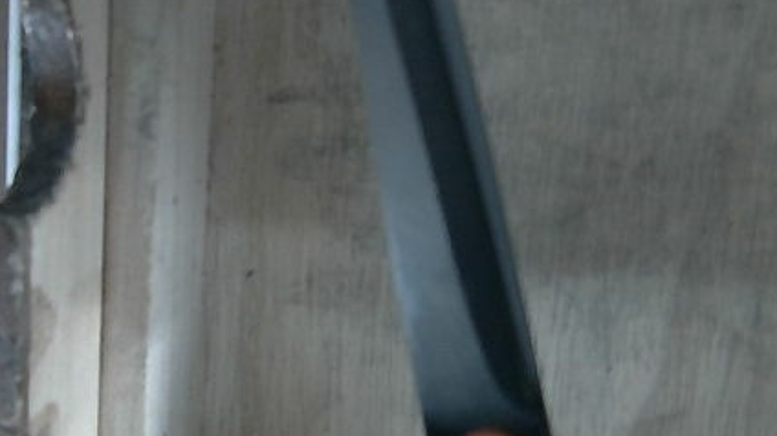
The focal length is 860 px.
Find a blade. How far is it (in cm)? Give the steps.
Pixel: (468, 337)
Opposite edges: (389, 237), (500, 215)
Size in pixels = sqrt((500 - 389)^2 + (237 - 215)^2) = 113 px
Real size: about 1.4 cm
Depth = focal length * real size / size in pixels = 860 * 1.4 / 113 = 10.7 cm
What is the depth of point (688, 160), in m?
0.189
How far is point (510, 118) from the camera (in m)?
0.191
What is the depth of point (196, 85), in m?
0.185
